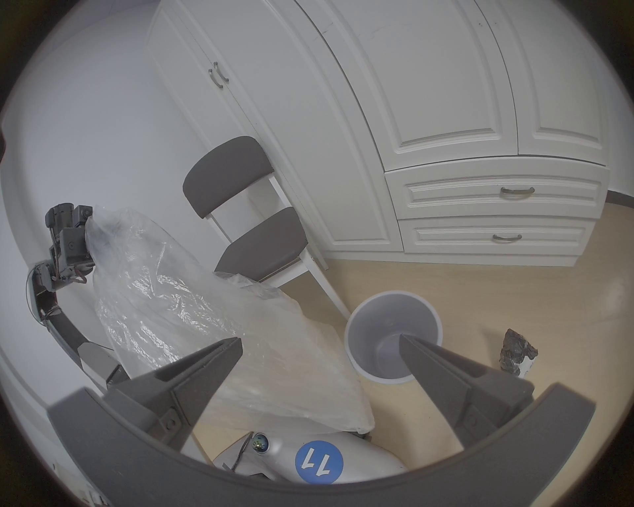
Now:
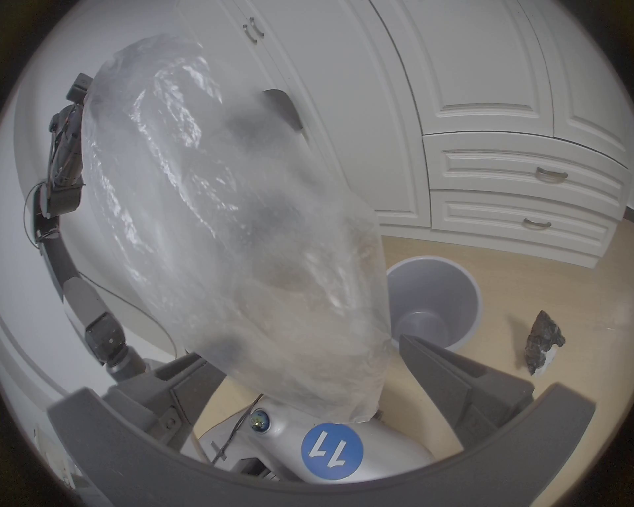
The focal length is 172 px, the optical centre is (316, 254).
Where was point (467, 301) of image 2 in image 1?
[430, 330]
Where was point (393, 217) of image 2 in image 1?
[367, 244]
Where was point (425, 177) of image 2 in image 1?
[392, 208]
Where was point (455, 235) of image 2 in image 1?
[427, 256]
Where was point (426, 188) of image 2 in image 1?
[394, 219]
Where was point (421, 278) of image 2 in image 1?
[390, 308]
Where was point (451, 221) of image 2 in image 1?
[422, 245]
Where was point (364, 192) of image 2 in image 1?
[337, 225]
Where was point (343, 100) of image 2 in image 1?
[308, 143]
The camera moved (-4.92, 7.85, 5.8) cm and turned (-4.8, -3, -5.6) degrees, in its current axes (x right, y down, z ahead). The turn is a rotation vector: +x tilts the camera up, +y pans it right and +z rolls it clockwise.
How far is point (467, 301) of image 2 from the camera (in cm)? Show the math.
In image 1: (430, 330)
Lens distortion: too large to triangulate
Depth by eye: about 28.6 cm
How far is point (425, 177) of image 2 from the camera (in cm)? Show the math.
In image 1: (392, 208)
Lens distortion: too large to triangulate
Depth by eye: about 48.7 cm
